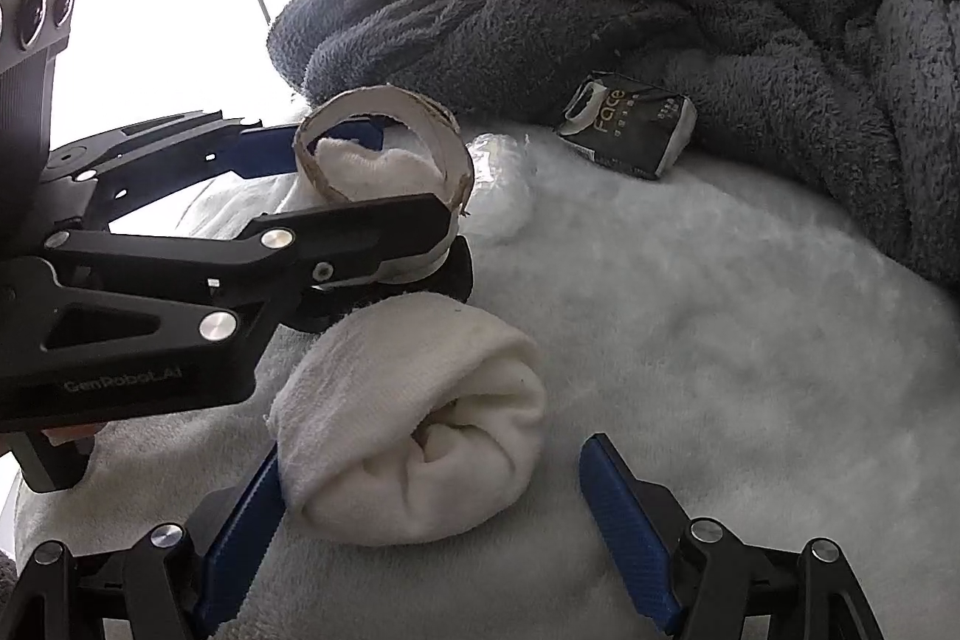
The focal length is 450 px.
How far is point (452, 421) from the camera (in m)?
0.105
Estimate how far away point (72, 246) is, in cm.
8.1
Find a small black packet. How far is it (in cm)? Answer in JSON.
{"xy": [631, 127], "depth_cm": 21.3}
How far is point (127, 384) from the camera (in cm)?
6.9
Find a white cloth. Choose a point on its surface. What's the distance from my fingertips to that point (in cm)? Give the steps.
Where the fingertips would meet: pixel (439, 445), depth ≈ 12.9 cm
White cloth: pixel (406, 427), depth ≈ 9.7 cm
Forward = object depth - fingertip depth = 9.7 - 12.9 = -3.2 cm
Right of the fingertips ≈ -0.8 cm
Down from the fingertips ≈ -1.3 cm
Straight-line distance = √(forward² + right² + down²) = √((-3.2)² + (-0.8)² + (-1.3)²) = 3.5 cm
